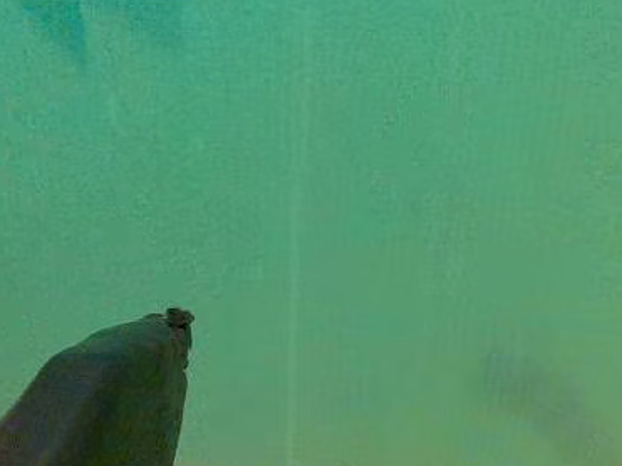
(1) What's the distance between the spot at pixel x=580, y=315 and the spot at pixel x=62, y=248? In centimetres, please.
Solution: 16.4 centimetres
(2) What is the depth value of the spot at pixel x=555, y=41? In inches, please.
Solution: 6.8 inches
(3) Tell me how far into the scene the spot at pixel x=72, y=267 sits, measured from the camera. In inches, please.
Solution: 8.9 inches
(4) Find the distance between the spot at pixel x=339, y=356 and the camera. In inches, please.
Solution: 8.5 inches
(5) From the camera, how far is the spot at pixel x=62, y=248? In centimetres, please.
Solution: 22.4 centimetres
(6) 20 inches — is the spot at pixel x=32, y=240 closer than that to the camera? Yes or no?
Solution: Yes
